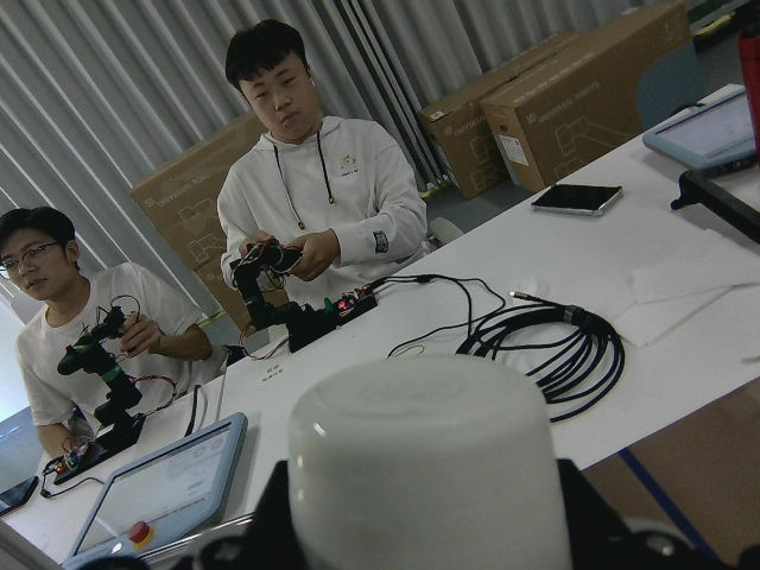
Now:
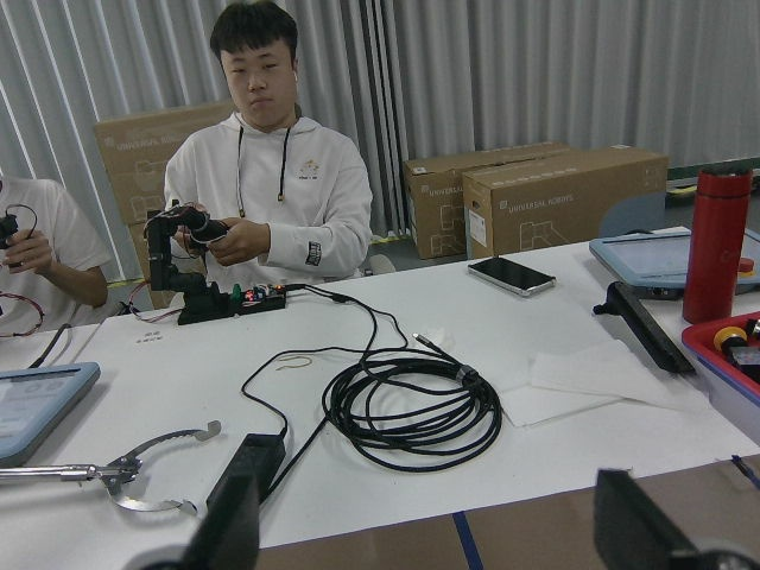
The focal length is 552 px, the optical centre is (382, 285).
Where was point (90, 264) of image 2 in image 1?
[187, 324]
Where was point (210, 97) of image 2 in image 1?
[219, 125]
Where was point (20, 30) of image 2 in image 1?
[33, 132]
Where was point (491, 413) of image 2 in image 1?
[611, 343]
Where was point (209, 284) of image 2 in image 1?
[303, 307]
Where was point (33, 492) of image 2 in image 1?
hidden
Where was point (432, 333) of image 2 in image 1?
[525, 284]
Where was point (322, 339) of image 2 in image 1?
[424, 323]
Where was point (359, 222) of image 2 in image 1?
[411, 199]
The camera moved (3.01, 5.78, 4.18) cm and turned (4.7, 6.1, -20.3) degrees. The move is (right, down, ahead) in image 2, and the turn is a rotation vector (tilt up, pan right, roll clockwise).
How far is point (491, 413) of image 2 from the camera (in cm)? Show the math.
In image 1: (611, 343)
Lens distortion: small
Corrected for the turn = (611, 343) rotated by (-4.7, -6.1, 20.3) degrees = (508, 450)
Disparity in y = 450 - 413 = 37 px
Pixels from centre = 450 - 285 = 165 px
Depth = (focal length * move down - pixels from centre * move ahead) / disparity = (552 * 5.78 - 165 * 4.18) / 37 = (3190.56 - 689.7) / 37 = 2500.86 / 37 = 67.6 cm
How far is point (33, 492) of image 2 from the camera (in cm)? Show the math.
In image 1: hidden, so can't triangulate
Estimated depth: about 64.8 cm
